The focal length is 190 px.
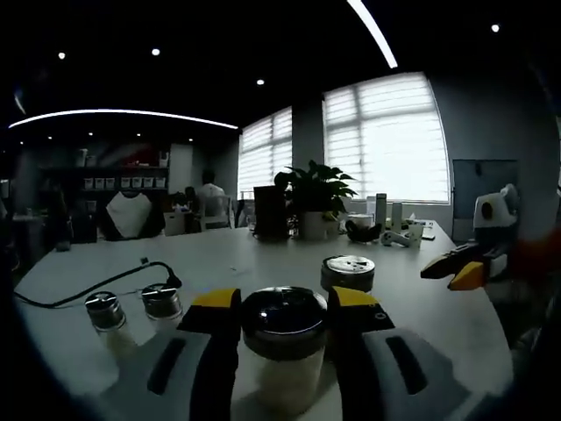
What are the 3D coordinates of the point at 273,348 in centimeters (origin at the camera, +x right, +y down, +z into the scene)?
(-0.6, 7.1, 7.3)

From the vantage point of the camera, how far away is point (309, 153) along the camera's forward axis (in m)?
2.843

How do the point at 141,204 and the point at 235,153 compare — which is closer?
the point at 141,204

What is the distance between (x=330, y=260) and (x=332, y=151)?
2.669 meters

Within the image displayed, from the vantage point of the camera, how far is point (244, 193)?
13.511 feet

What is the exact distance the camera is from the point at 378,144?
2.107m

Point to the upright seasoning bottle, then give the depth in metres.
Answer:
(285, 346), 0.073 metres

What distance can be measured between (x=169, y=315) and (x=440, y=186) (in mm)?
2435

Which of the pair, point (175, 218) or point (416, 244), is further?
point (175, 218)

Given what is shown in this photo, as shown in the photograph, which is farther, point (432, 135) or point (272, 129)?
point (272, 129)

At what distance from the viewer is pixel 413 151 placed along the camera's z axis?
70.27 inches

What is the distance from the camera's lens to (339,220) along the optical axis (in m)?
0.826

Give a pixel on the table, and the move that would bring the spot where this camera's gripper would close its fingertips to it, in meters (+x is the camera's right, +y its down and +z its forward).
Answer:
[421, 307], offset (0.237, 0.122, 0.096)

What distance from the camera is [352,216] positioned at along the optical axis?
1.033 meters

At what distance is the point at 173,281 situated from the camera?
0.312m

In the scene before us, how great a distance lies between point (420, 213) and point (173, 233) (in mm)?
3309

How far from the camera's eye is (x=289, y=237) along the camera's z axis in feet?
2.889

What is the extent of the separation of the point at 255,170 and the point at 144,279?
12.252 ft

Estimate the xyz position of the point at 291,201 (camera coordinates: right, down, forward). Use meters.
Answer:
(0.026, -0.032, 0.877)
